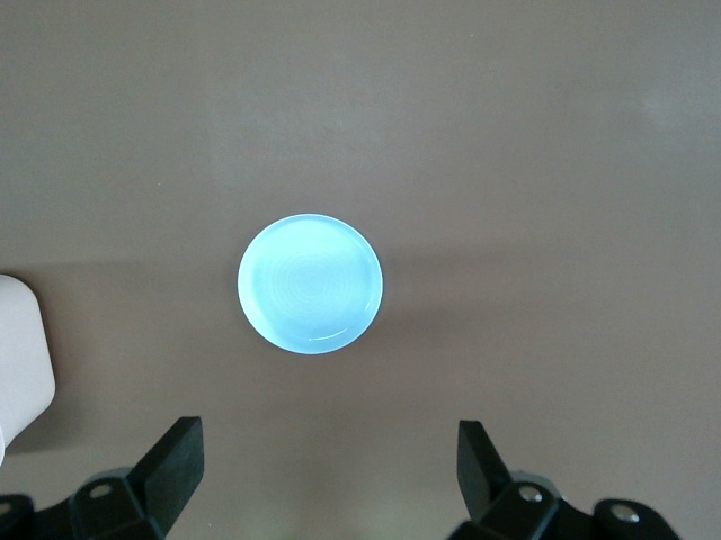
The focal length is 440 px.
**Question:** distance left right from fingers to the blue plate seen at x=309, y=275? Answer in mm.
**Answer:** left: 56 millimeters

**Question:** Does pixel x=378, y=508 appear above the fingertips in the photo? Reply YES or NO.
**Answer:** NO

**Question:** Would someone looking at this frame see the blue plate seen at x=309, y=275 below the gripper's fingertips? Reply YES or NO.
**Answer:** NO

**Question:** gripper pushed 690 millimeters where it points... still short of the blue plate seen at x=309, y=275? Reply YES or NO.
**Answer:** NO

